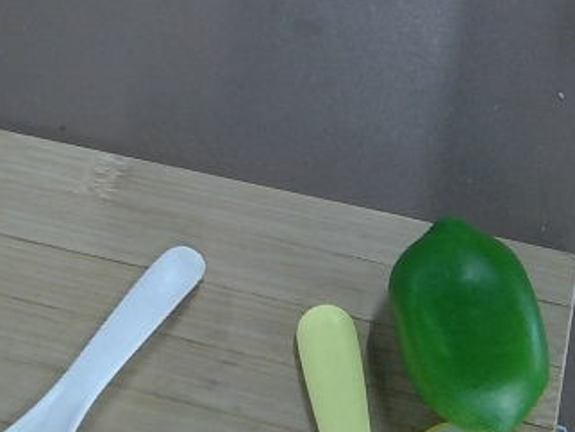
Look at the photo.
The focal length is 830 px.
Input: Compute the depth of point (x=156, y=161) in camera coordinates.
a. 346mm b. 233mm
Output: a
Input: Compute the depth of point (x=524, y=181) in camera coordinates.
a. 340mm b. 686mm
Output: a
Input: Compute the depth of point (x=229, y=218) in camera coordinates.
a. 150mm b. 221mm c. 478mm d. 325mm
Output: d
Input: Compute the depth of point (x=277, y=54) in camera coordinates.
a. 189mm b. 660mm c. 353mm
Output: c
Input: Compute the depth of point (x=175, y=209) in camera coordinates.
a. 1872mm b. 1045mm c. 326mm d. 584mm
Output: c
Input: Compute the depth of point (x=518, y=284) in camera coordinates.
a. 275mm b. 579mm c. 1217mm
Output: a
